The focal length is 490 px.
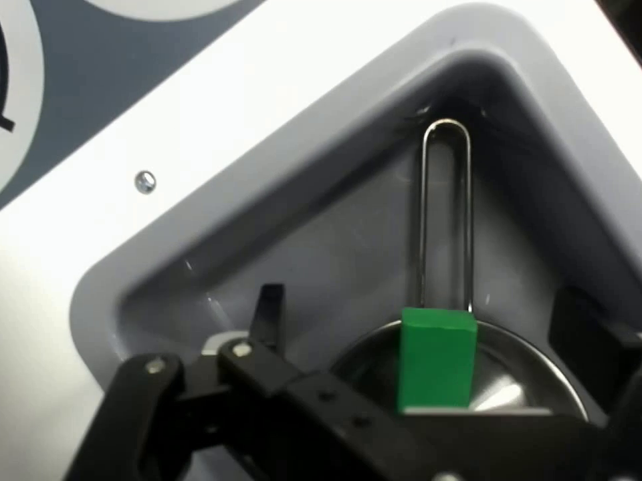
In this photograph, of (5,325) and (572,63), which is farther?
(5,325)

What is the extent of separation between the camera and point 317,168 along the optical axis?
0.569 ft

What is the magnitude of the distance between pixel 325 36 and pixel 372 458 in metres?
0.132

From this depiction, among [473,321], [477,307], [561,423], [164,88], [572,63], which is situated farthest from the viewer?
[477,307]

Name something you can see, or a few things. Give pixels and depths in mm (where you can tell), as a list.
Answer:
- green block (437, 357): 196 mm
- sink (276, 164): 164 mm
- wire handle (468, 228)
- silver pan (523, 363): 207 mm

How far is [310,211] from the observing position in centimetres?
23.0

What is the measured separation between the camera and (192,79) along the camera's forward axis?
0.551 feet

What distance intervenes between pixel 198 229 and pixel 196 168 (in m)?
0.021

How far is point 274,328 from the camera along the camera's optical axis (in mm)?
129

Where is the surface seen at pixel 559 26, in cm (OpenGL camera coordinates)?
(7.3, 6.5, -14.9)

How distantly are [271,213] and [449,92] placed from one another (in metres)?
0.080

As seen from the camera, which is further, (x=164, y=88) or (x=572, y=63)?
(x=164, y=88)

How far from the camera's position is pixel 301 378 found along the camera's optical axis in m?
0.097

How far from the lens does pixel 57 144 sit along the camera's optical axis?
17.6 centimetres

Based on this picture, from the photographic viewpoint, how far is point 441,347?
19.5cm

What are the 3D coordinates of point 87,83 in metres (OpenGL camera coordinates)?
(-0.082, 0.055, -0.173)

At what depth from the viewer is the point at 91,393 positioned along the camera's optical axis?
178 mm

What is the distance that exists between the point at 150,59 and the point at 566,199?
148 mm
